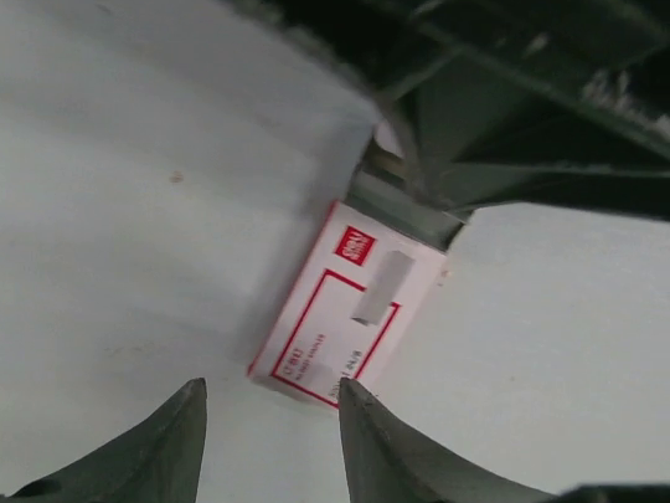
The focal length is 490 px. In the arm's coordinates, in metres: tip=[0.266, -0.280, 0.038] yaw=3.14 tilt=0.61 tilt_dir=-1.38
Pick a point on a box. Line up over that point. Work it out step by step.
Box: pixel (367, 276)
Where the gripper would land: (276, 329)
Error right in the image ≈ 0.029 m
Error up in the image ≈ 0.019 m
Image right, in the arm's axes = (cos(yaw), sin(yaw)) = (cos(3.14), sin(3.14)) = (-1.000, 0.002)
Image up, in the arm's axes = (-sin(yaw), cos(yaw)) = (-0.002, -1.000)
Move = error right * image right + error up * image up = 0.029 * (-1.000, 0.002) + 0.019 * (-0.002, -1.000) = (-0.029, -0.019) m
Target = tip + move = (0.266, -0.280) + (-0.029, -0.019) = (0.237, -0.299) m
Length of the move = sqrt((-0.029)^2 + (-0.019)^2) = 0.035 m
Lined up already (within 0.02 m)? 0.035 >= 0.02, so no
